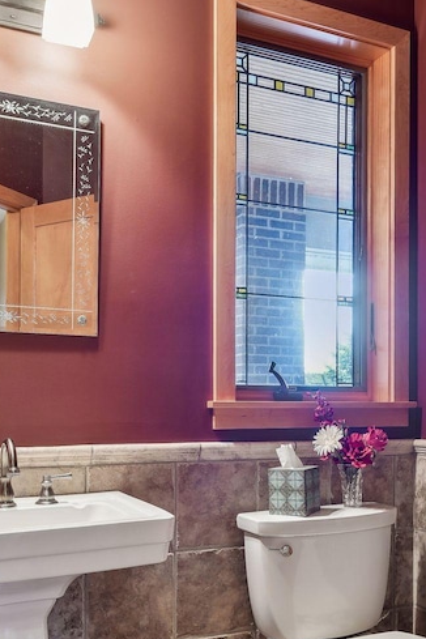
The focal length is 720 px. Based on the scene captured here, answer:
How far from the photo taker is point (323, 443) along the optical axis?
2.06 metres

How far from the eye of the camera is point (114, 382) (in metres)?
2.04

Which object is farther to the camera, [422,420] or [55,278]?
[422,420]

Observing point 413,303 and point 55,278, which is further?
point 413,303

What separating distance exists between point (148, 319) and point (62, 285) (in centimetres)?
26

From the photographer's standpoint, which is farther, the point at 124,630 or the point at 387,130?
the point at 387,130

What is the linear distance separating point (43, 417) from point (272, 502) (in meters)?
0.67

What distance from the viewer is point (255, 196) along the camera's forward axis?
7.79 feet

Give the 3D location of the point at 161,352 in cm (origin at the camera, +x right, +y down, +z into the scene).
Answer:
(-15, 10, 211)

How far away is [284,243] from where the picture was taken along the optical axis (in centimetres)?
240

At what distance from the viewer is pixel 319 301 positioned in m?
2.43

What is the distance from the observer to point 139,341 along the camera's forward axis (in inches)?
82.0

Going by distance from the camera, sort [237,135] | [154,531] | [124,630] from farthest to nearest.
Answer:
[237,135], [124,630], [154,531]

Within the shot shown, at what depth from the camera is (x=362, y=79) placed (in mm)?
2610

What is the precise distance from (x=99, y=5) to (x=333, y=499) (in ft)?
5.26

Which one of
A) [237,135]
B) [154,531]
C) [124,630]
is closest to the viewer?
[154,531]

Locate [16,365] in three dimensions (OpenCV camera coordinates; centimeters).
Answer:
(-52, 13, 194)

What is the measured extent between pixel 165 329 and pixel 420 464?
38.1 inches

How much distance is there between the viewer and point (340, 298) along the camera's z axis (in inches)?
97.1

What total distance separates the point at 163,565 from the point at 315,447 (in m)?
0.55

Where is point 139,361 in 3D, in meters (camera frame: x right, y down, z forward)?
(-0.21, 0.12, 2.08)

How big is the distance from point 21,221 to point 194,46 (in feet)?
2.49

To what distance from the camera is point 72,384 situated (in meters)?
1.99
